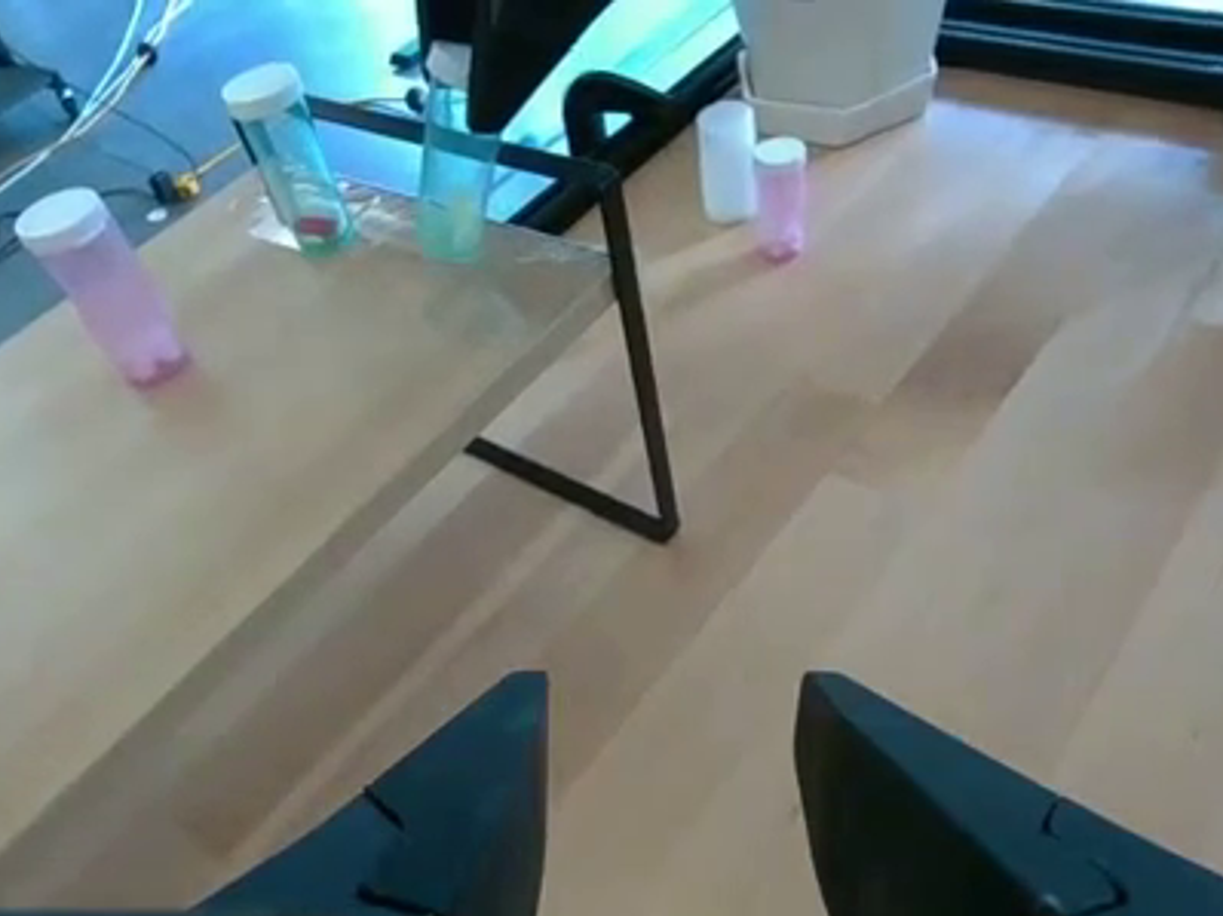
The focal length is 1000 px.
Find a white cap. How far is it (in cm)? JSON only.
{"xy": [62, 219], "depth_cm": 30.3}
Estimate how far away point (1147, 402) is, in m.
0.450
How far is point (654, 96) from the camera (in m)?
0.653
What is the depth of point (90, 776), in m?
0.247
